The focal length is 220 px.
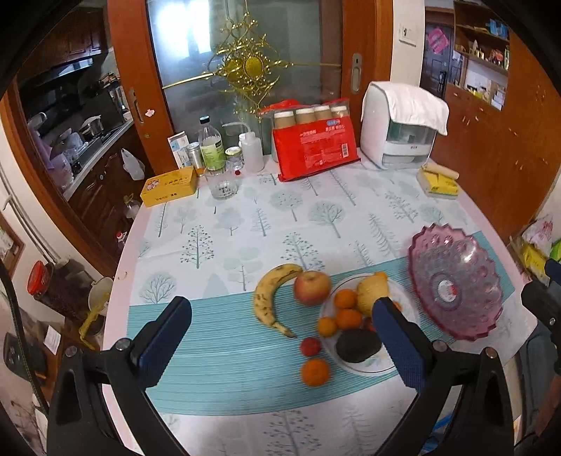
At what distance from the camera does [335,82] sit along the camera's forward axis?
592 millimetres

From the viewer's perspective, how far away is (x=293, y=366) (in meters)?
0.31

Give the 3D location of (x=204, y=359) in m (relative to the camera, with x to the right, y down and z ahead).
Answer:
(-0.131, 0.213, 0.319)

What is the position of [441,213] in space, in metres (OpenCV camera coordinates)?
(0.485, -0.072, 0.510)

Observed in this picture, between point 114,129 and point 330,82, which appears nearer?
point 330,82

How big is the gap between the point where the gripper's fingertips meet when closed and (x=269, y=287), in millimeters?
255

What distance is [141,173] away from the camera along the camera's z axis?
1.55 m

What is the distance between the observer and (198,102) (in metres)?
0.57

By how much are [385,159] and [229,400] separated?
2.498ft

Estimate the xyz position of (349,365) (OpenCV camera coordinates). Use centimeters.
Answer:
(11.7, 21.4, 30.1)

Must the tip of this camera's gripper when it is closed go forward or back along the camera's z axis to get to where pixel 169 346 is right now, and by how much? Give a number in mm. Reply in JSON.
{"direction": "back", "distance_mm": 48}

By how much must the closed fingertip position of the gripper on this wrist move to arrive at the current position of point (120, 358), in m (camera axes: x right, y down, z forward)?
(-0.059, 0.011, -0.076)

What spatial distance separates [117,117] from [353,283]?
2429 mm

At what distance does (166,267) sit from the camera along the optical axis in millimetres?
448

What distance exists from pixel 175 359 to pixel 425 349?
1.303 feet

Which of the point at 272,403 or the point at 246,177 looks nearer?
the point at 272,403

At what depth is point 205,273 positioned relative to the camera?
435mm

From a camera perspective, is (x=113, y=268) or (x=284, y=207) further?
(x=113, y=268)

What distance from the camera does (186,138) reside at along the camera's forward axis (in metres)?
0.63

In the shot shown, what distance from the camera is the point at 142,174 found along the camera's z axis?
1.57m

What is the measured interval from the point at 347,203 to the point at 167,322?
1.756 feet

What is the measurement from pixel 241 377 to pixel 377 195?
1.827 ft

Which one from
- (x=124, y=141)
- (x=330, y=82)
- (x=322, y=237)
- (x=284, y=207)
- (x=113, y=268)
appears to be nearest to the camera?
(x=322, y=237)

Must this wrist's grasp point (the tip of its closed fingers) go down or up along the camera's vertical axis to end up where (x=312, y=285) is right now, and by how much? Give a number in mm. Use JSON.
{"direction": "down", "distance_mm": 43}

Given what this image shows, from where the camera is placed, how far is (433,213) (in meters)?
0.51

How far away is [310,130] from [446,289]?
53.3 cm

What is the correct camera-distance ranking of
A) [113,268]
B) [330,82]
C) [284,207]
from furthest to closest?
[113,268] > [330,82] > [284,207]
